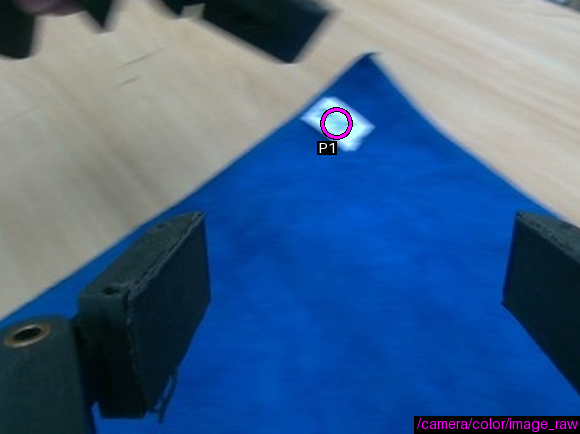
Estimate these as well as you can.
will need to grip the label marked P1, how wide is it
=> Best guess: 0.9 inches.
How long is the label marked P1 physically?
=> 1.4 inches or so.
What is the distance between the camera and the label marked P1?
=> It's about 9.7 inches away.
